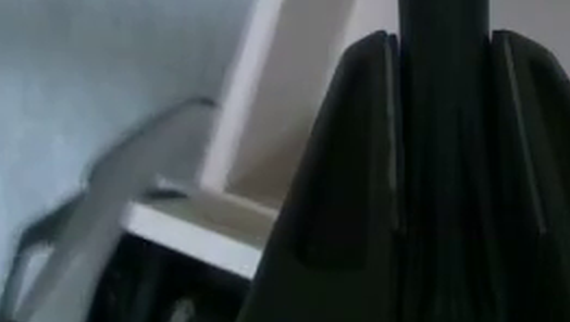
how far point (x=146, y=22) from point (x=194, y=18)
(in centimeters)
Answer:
7.8 centimeters
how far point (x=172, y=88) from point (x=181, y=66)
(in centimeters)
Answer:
3.4 centimeters
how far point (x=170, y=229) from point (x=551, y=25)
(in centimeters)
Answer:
32.1 centimeters
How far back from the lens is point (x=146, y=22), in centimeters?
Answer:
106.5 centimeters
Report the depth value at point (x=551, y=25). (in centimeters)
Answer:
52.8 centimeters
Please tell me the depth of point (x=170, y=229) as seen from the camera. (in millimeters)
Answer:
442 millimeters
